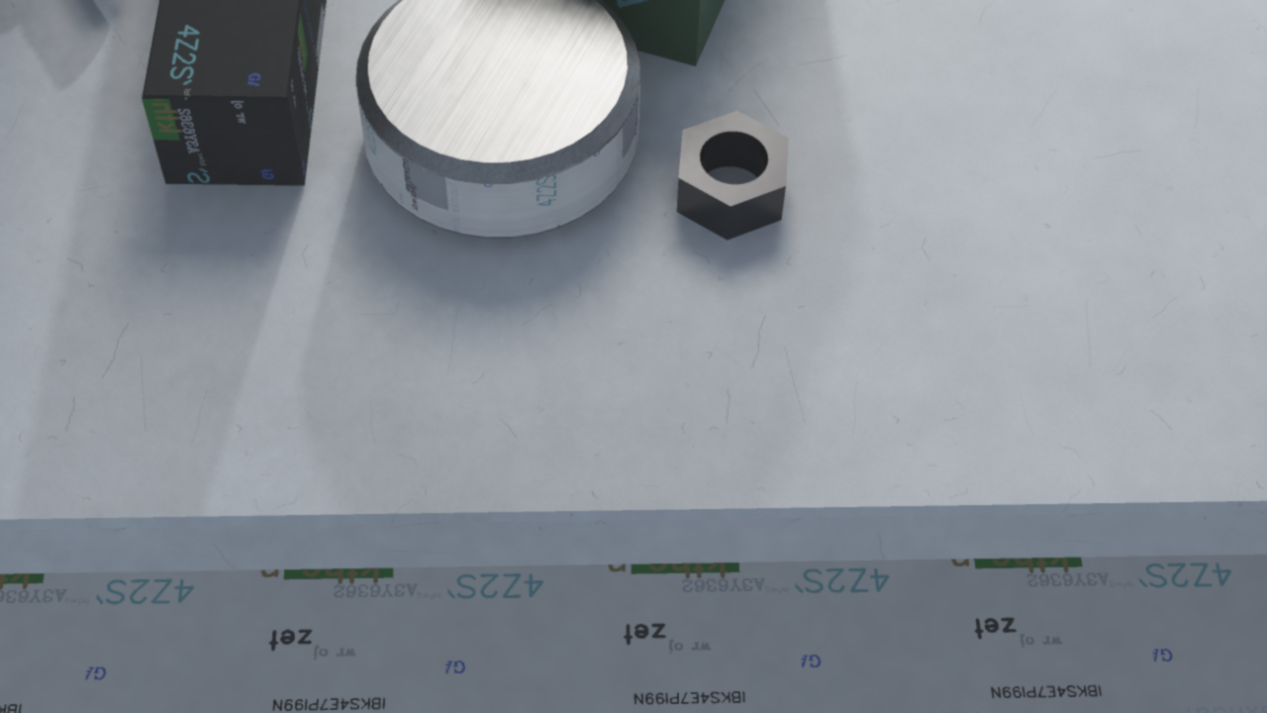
Looking through the camera, the nut at pixel (x=734, y=151) is about sixty-two centimetres away.
The spot at (x=245, y=150) is at a depth of sixty centimetres.
Seen from the camera, the can at pixel (x=499, y=111) lies at a depth of fifty-nine centimetres.
Between the spot at (x=140, y=254) and the spot at (x=353, y=650), the object deeper in the scene is the spot at (x=353, y=650).
The distance between the lens and the spot at (x=215, y=180) is sixty-one centimetres.
Along the camera's viewing axis, the spot at (x=1135, y=708) is one hundred forty-six centimetres out.
A straight line from the spot at (x=140, y=254) to the nut at pixel (x=734, y=151) would be eighteen centimetres long.
Measured from the camera, the spot at (x=966, y=320) is fifty-nine centimetres away.
